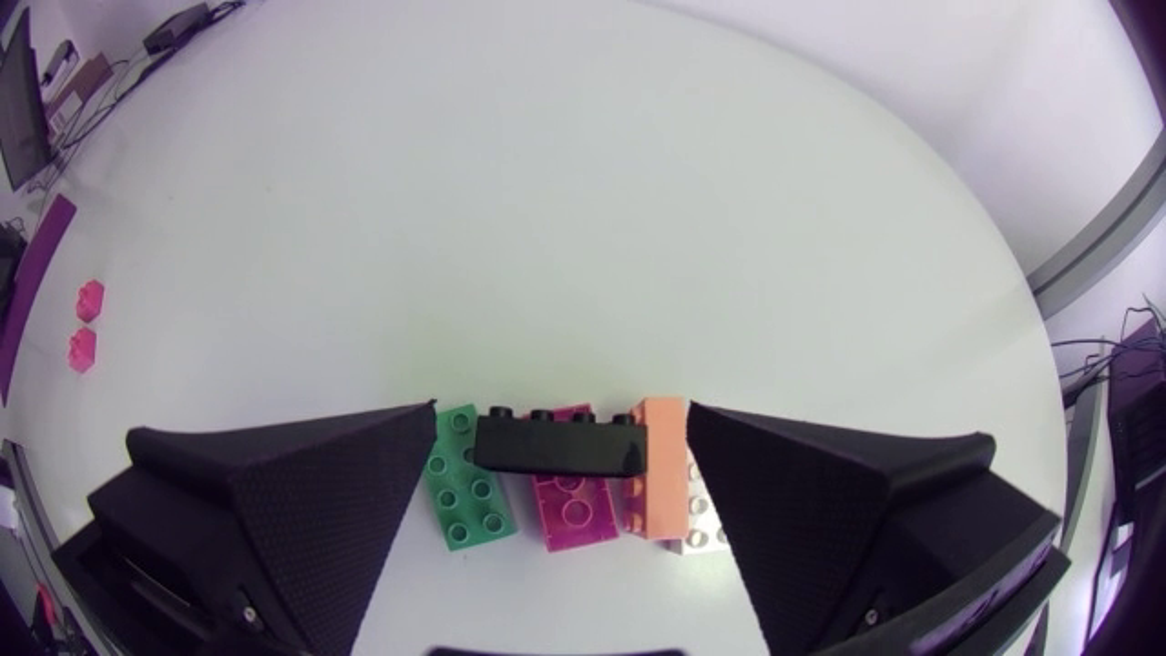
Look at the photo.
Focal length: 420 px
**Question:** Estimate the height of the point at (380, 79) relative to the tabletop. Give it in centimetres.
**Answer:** 0.0 centimetres

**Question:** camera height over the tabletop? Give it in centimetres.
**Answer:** 20.4 centimetres

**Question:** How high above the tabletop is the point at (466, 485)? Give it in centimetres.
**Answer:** 1.9 centimetres

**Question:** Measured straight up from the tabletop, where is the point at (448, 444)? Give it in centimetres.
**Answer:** 1.9 centimetres

